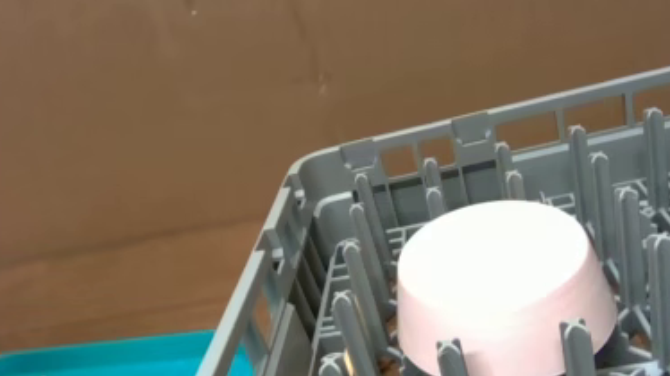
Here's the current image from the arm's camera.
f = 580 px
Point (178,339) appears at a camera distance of 0.451 m.
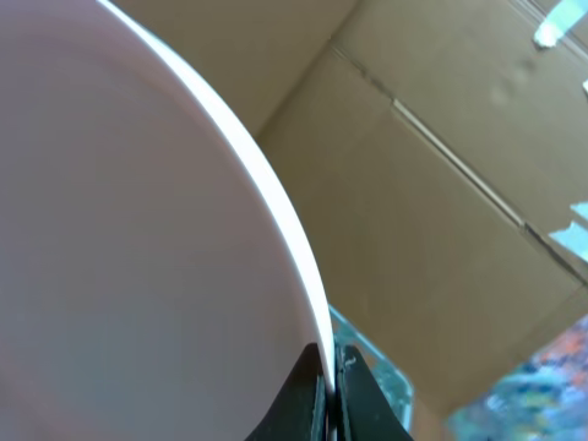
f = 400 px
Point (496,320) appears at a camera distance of 0.808 m.
